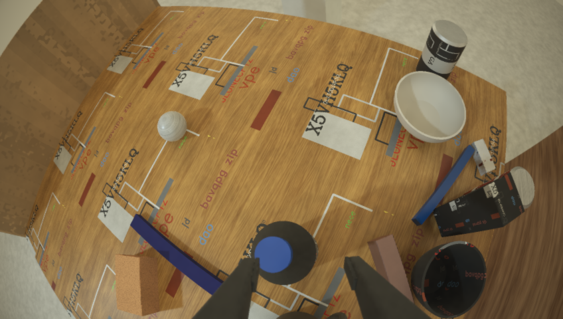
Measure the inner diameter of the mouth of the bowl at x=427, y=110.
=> About 12.2 cm
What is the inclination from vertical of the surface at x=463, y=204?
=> About 0 deg
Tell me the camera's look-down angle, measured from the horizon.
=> About 68 deg
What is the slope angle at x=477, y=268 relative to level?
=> About 86 deg
